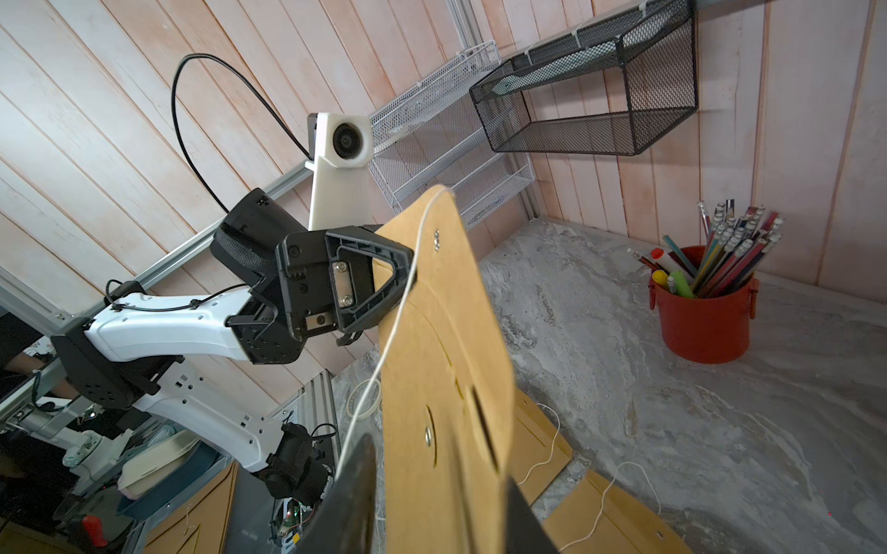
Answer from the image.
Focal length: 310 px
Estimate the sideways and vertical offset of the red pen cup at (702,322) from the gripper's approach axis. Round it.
0.34 meters to the right, 0.13 meters down
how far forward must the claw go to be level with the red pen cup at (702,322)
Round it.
about 0.26 meters
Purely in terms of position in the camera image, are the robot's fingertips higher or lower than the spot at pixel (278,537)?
higher
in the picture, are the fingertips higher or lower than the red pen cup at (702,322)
lower
